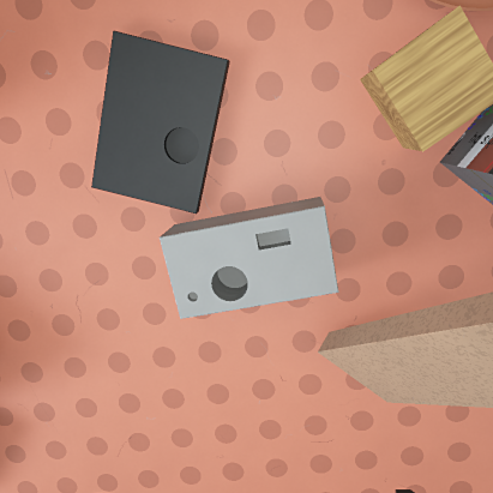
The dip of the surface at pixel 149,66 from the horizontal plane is 0°.
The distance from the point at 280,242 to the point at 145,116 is 0.10 metres.
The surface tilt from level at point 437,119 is 0°.
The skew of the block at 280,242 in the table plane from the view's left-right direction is 12°.
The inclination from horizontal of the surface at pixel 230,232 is 1°.
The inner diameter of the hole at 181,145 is 0.02 metres.
